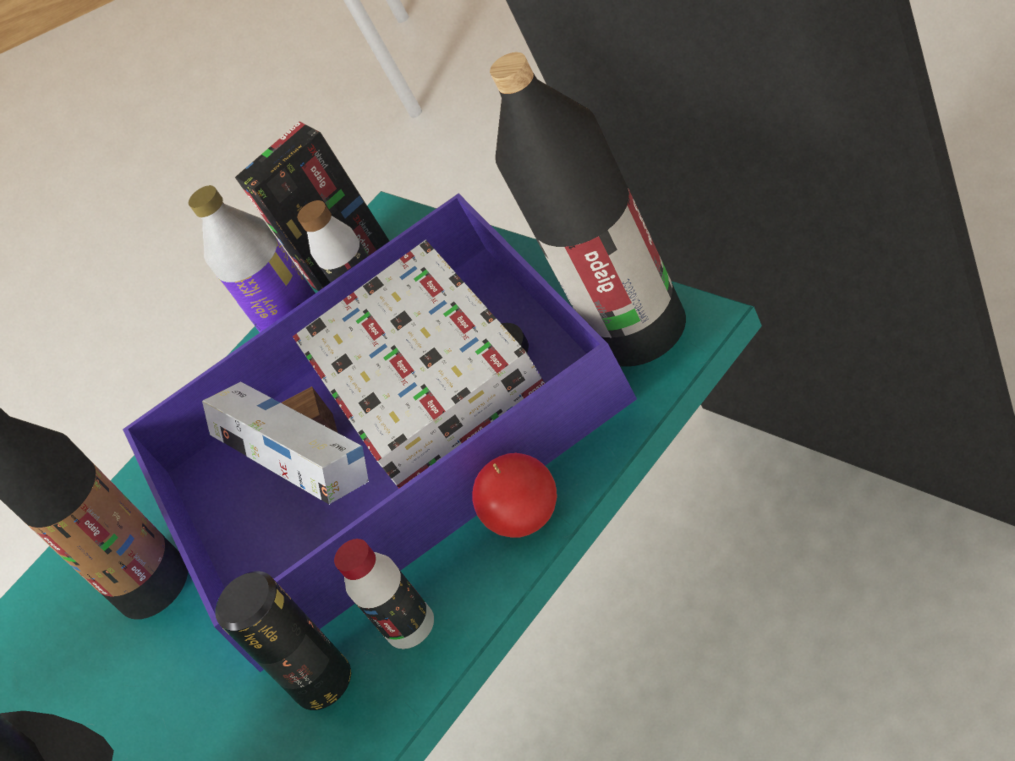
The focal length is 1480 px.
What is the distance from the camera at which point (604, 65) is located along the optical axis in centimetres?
169.1

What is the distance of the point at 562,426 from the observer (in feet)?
4.168

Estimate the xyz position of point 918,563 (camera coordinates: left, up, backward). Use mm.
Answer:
(-531, -237, -1917)

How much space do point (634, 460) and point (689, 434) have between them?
973mm

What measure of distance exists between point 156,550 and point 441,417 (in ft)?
0.997

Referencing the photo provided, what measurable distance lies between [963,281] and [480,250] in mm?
513

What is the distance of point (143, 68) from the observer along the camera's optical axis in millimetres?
3695

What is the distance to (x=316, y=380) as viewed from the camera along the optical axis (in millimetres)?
1478

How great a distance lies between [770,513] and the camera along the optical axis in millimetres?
2061

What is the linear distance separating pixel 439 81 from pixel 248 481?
6.054 ft

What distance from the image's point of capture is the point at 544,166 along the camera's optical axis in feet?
3.804

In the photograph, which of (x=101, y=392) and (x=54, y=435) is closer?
(x=54, y=435)

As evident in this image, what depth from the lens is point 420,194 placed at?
113.31 inches

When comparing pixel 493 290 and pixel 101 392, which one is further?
pixel 101 392

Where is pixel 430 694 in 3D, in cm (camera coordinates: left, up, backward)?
(6.1, -24.9, -117.5)

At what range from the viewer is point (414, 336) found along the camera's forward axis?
1.314m

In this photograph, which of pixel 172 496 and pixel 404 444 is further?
pixel 172 496
